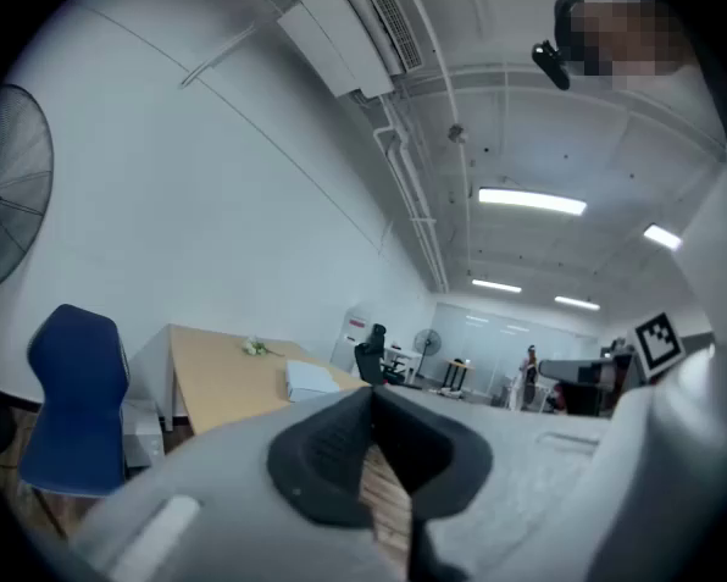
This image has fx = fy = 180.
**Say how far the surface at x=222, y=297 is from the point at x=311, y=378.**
0.80 m

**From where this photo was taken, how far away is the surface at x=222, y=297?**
1.02 m

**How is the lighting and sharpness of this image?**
The room is lit by bright ceiling lights with a cool tint, and the picture looks a bit soft.

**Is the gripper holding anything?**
No, the gripper isn't holding anything.

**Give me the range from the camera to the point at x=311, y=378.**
0.79 m

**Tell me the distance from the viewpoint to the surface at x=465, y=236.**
3.86 m

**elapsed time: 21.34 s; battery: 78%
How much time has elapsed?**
The elapsed time is 21.34 s.

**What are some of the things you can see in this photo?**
Blue chair, wooden table, white flowers, fans, ceiling lights

